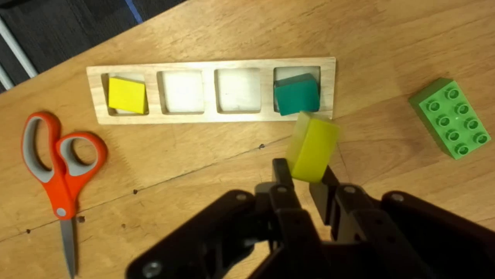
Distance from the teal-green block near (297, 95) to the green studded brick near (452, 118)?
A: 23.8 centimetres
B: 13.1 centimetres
B
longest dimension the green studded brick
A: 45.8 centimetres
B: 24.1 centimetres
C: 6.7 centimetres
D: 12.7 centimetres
C
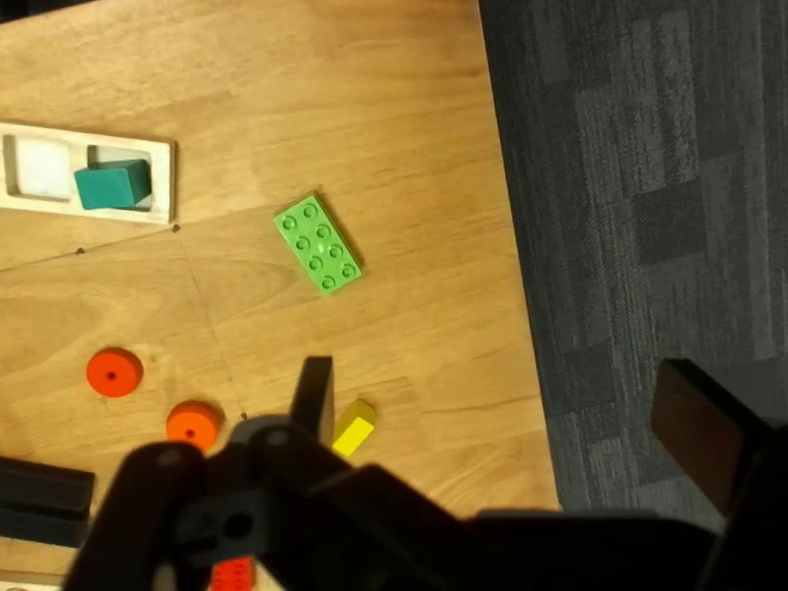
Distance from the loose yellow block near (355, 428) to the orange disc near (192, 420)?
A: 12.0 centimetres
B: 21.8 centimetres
A
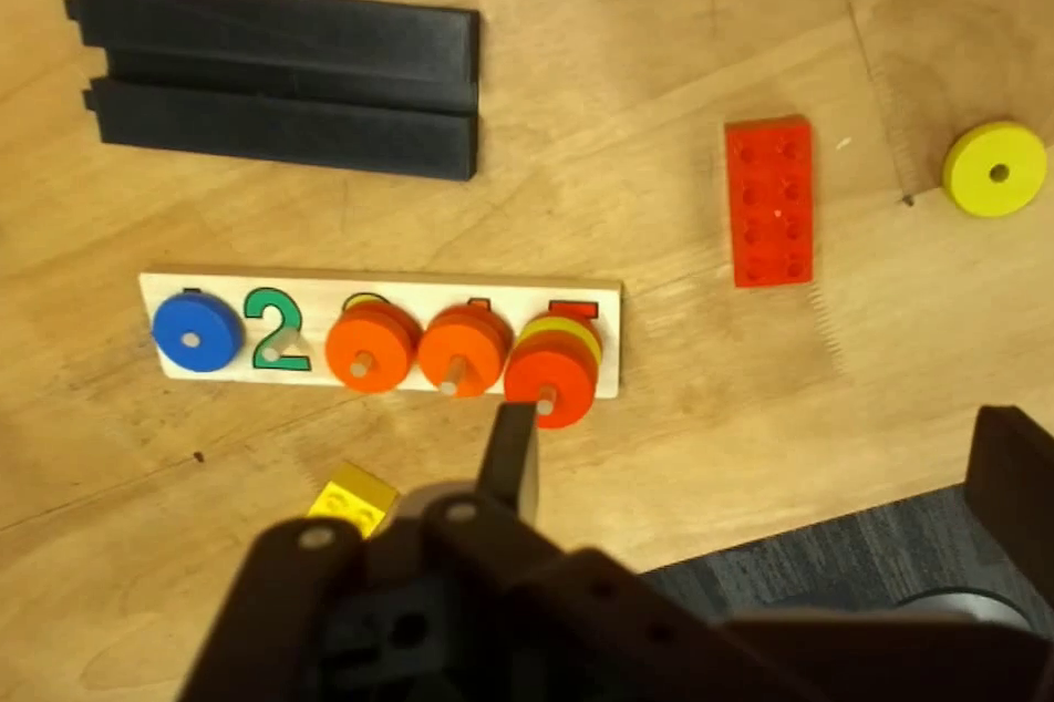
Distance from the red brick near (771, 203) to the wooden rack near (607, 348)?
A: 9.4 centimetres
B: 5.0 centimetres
A
